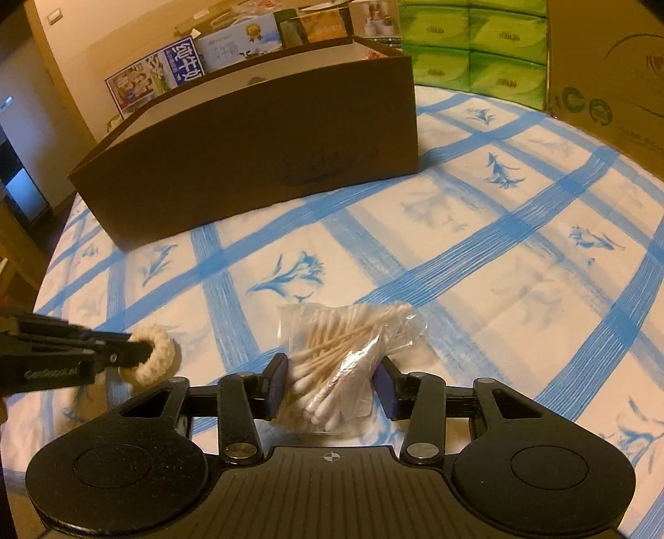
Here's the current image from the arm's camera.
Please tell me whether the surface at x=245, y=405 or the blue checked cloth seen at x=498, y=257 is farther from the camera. The blue checked cloth seen at x=498, y=257
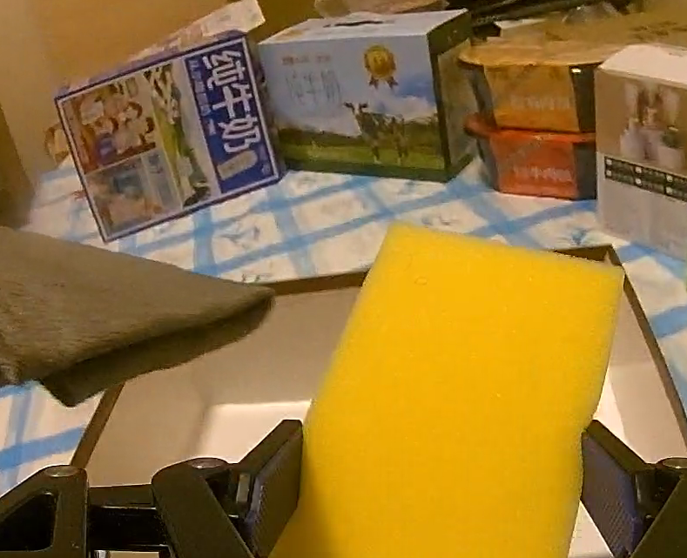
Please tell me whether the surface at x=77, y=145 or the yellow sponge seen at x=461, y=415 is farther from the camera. The surface at x=77, y=145
